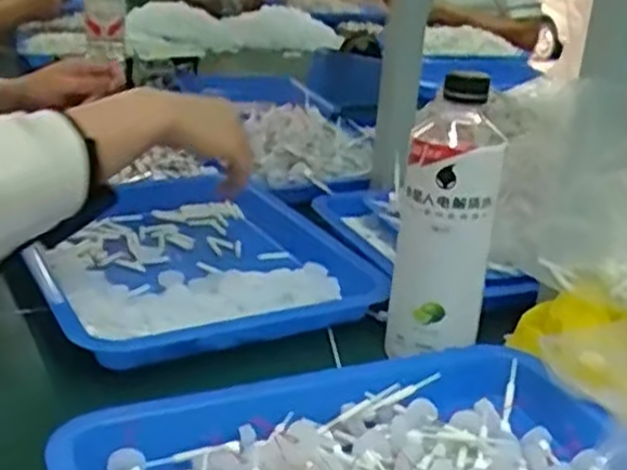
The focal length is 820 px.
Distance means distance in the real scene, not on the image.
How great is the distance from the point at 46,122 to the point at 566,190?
0.379 metres

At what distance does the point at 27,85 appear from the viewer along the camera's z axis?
0.903 m

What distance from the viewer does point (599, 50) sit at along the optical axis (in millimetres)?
568

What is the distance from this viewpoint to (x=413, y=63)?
0.886 metres

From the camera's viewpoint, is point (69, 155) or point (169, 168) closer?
point (69, 155)

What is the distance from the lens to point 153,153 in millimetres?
920

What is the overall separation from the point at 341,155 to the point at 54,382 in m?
0.445

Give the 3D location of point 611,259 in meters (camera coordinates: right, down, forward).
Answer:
(0.206, 0.017, 0.565)

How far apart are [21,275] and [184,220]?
233 millimetres

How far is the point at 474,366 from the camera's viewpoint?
21.48 inches

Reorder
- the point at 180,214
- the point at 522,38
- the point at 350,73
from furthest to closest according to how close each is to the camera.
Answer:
the point at 522,38
the point at 350,73
the point at 180,214

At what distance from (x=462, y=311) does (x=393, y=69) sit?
1.220ft

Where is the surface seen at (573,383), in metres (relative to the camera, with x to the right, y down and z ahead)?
(0.165, 0.095, 0.521)

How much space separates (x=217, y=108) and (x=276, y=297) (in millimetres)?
162

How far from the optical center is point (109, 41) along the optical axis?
134.8 cm

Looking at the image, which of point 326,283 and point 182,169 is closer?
point 326,283

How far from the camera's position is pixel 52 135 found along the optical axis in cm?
58.5

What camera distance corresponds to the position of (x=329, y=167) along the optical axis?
3.125 ft

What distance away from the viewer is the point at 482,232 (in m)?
0.563

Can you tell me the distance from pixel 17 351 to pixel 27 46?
3.630ft

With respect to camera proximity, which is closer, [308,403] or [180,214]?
[308,403]

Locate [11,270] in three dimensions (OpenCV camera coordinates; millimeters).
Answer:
(-233, 27, 633)

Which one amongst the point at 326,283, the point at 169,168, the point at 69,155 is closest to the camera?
the point at 69,155
